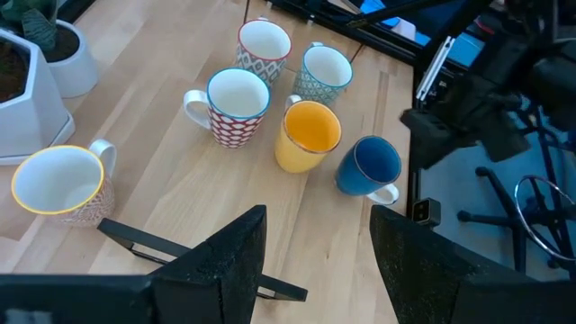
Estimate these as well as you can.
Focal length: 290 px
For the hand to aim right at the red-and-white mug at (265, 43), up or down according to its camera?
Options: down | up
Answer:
up
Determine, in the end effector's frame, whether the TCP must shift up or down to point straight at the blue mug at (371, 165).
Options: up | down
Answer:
down
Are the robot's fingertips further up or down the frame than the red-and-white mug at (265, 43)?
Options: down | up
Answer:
down
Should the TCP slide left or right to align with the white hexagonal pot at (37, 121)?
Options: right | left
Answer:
left
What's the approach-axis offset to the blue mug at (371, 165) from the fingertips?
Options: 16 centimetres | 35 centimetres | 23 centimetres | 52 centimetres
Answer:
35 centimetres
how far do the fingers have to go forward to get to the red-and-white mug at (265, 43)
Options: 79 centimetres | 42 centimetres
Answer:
42 centimetres
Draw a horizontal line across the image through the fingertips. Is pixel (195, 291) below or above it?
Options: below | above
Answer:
below
